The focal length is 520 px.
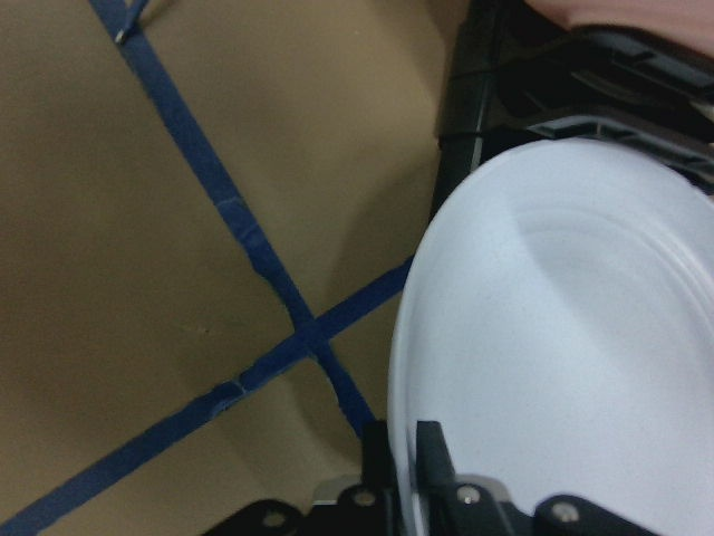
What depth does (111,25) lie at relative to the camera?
0.553 ft

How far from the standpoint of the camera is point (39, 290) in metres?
0.167

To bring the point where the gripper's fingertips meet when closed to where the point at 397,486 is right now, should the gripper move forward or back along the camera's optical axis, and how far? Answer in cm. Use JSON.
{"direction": "back", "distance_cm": 3.3}

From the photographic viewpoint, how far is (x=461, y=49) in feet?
0.652

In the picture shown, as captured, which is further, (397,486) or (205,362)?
(205,362)

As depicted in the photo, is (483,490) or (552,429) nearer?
(483,490)

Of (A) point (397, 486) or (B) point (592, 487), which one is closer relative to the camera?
(A) point (397, 486)

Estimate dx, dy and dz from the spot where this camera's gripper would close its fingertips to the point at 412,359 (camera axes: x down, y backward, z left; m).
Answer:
(-0.029, -0.007, -0.004)

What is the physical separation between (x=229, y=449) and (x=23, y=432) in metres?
0.066

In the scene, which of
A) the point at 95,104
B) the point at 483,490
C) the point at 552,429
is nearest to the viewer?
the point at 483,490

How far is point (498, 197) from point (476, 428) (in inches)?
3.23

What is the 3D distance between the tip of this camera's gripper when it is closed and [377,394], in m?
0.048

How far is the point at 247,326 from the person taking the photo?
0.620ft

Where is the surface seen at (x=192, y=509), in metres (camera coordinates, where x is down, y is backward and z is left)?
(0.086, -0.186, 0.060)

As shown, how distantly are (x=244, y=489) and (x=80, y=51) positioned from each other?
16.1 cm

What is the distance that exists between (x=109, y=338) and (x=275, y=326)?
0.056m

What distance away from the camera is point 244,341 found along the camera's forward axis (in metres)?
0.189

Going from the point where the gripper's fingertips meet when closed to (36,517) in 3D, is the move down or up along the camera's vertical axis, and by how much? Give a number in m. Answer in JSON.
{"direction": "down", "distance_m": 0.024}

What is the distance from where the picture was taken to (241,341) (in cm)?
18.9

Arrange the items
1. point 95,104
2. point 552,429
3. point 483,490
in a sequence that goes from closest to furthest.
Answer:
1. point 483,490
2. point 95,104
3. point 552,429

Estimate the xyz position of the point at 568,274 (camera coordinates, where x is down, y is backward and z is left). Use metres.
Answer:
(0.002, -0.203, -0.082)

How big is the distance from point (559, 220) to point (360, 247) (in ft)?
0.248

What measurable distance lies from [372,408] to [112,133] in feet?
0.452

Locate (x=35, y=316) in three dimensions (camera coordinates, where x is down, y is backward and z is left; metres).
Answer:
(0.015, -0.167, 0.105)

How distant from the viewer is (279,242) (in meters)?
0.191

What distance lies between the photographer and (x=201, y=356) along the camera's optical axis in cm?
18.4

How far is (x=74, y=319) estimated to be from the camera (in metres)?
0.170
